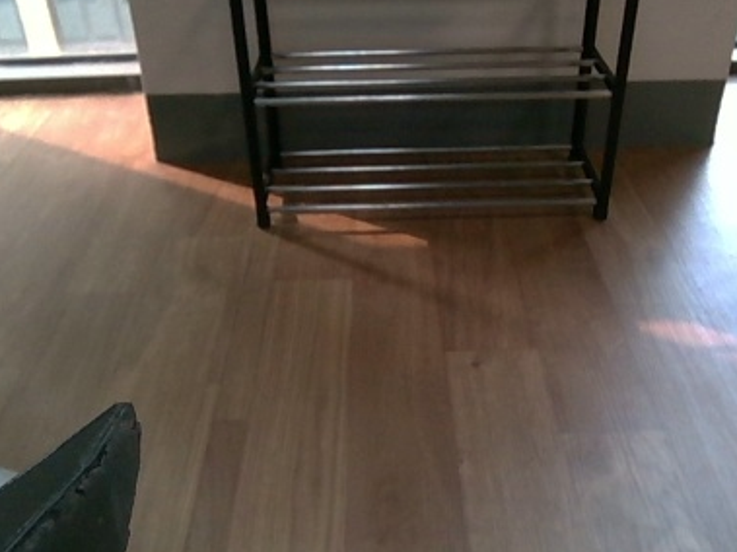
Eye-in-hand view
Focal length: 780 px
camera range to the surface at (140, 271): 1.03 meters
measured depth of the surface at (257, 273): 1.02 meters
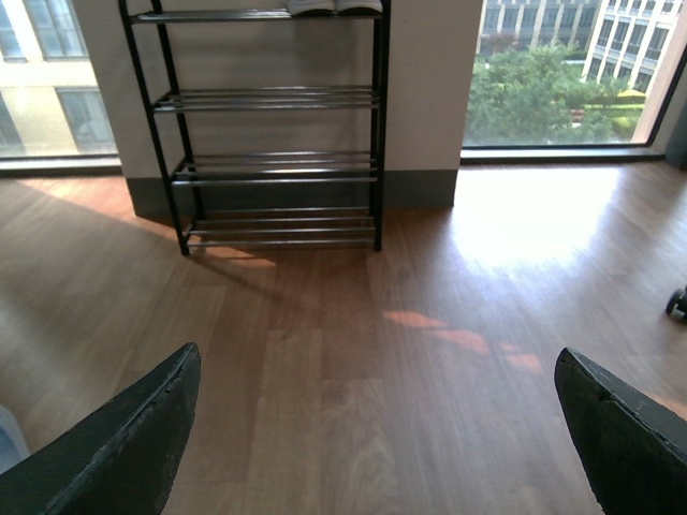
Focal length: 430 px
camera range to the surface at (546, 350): 0.79 meters
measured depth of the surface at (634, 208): 1.28 meters
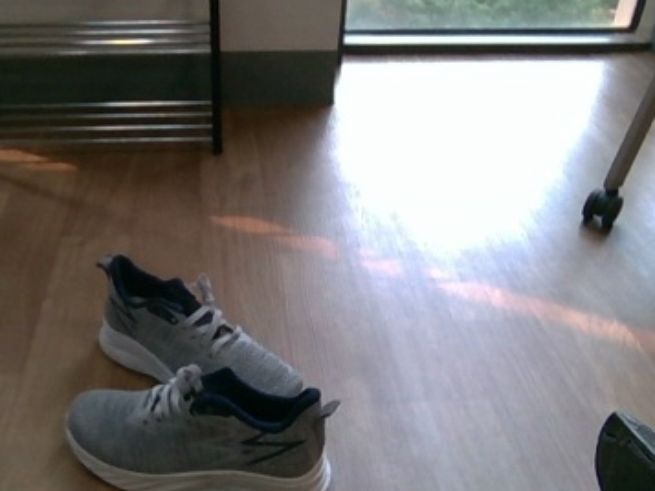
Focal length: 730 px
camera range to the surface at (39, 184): 1.18 meters
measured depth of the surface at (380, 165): 1.31 meters
